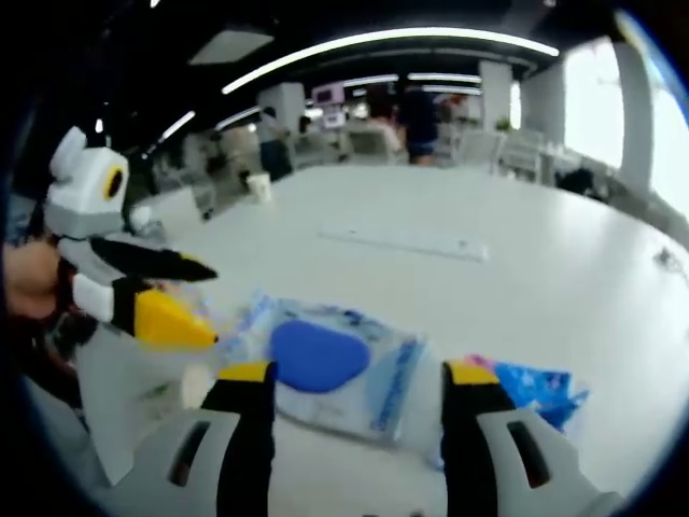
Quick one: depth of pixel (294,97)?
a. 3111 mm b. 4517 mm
b
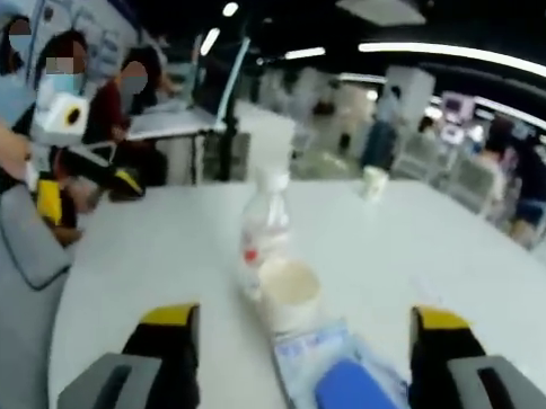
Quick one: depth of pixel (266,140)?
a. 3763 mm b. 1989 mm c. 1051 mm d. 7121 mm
b
